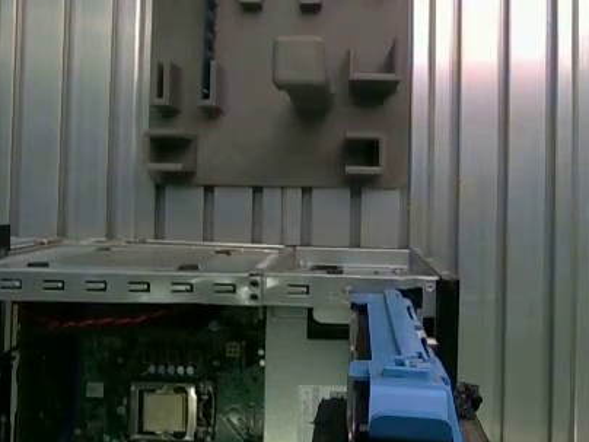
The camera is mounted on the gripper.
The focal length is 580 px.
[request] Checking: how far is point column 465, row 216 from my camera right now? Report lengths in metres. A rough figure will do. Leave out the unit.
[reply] 0.46
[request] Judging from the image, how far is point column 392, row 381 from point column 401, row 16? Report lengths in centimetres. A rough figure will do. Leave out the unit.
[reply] 38
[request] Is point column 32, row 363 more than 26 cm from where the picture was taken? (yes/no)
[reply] Yes.
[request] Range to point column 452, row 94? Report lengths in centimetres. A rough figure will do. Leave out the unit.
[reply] 46
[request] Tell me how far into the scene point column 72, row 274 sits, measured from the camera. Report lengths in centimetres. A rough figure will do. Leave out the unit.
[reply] 31
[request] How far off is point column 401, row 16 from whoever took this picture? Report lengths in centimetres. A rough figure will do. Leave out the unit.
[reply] 45
